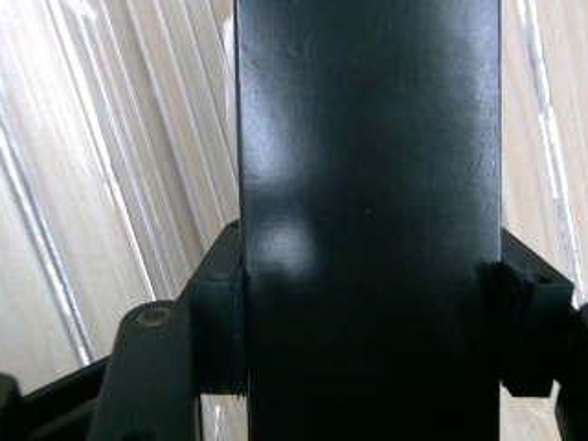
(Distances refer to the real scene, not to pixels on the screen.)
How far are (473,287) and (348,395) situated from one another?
0.102ft

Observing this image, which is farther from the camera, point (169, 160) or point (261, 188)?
point (169, 160)

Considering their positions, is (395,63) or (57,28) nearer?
(395,63)

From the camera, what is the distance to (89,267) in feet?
0.59

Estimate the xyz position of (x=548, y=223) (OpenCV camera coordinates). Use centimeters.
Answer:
(14.4, 0.2, 21.5)

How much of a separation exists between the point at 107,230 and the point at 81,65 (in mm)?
70

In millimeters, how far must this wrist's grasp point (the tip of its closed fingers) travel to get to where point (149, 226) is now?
107

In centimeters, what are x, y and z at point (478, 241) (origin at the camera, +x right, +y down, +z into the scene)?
(3.4, 0.4, 7.1)

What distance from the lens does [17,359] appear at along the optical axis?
0.18 metres

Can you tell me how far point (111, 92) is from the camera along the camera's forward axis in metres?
0.18

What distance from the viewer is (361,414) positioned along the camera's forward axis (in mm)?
74

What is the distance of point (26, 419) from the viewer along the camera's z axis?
60 millimetres

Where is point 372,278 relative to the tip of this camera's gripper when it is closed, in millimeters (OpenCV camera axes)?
(-3, 4, -39)

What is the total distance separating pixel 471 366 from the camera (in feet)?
0.24

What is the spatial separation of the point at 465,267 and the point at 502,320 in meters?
0.01

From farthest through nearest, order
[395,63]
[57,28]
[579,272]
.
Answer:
1. [579,272]
2. [57,28]
3. [395,63]

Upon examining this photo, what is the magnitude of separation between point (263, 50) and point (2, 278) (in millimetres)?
164

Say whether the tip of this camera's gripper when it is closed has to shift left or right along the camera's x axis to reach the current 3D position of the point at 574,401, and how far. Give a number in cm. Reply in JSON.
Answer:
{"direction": "right", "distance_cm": 2.7}

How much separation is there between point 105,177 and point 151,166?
0.02m

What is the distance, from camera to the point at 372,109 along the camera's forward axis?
70 mm

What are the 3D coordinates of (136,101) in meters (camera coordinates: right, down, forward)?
(-0.067, -0.051, 0.178)

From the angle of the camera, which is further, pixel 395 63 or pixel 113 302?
pixel 113 302

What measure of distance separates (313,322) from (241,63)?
0.160 feet

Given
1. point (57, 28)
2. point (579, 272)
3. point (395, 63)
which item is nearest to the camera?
point (395, 63)

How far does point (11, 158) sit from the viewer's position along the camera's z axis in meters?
0.17

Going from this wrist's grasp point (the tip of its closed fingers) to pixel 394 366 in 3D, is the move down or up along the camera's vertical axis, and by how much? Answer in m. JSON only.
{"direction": "down", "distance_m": 0.021}

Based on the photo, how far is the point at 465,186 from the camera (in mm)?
71
